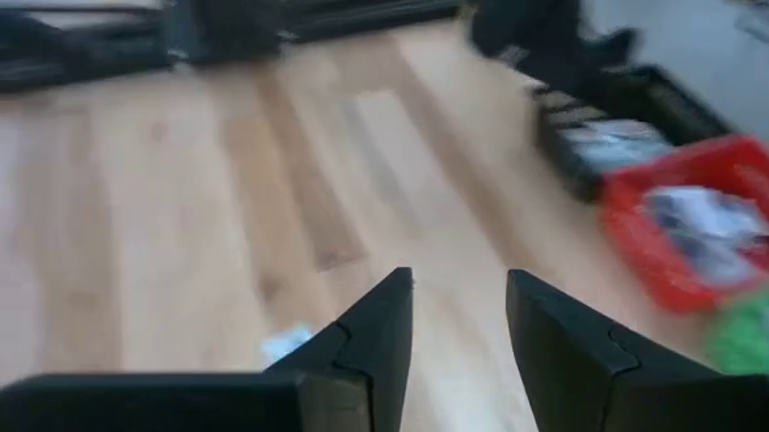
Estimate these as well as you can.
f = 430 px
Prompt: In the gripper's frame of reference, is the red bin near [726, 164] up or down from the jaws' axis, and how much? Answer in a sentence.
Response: It's 35 millimeters down.

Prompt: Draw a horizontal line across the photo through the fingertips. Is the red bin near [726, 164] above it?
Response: Yes.

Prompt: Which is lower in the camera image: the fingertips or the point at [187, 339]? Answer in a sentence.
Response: In the camera image, the point at [187, 339] appears lower than the fingertips.

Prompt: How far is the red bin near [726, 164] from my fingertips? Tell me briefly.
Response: 368 millimeters from the fingertips.

